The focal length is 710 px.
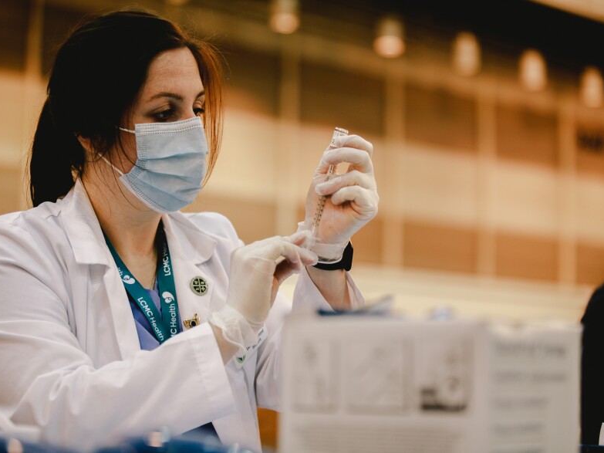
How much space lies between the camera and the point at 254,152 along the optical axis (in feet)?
17.1

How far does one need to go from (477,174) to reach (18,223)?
5.08 meters

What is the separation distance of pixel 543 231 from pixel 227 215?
2.97 meters

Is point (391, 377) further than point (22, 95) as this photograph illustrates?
No

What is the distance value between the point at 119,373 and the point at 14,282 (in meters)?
0.33

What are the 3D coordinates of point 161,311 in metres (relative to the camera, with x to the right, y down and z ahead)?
(-0.31, 0.19, 1.56)

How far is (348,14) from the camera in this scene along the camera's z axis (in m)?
5.66

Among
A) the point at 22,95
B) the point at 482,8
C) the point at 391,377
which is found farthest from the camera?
the point at 482,8

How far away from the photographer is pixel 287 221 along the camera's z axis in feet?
17.2

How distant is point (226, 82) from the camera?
499 cm

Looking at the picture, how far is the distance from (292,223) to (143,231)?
358 centimetres

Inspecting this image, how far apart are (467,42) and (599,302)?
4.22 metres

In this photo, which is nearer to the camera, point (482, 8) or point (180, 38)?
point (180, 38)

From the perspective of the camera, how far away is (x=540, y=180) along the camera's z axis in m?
6.39

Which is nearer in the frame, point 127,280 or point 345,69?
point 127,280

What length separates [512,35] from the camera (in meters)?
5.85

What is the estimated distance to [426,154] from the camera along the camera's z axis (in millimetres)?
5860

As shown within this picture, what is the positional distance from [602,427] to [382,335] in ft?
2.67

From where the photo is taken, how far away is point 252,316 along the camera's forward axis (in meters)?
1.23

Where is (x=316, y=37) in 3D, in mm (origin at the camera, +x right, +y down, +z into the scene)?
(114, -1465, 5538)

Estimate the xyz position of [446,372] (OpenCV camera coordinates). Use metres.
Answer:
(0.12, 0.12, 0.59)

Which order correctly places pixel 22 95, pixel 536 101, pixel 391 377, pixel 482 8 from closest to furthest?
pixel 391 377 < pixel 22 95 < pixel 482 8 < pixel 536 101

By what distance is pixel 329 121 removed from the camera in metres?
5.50
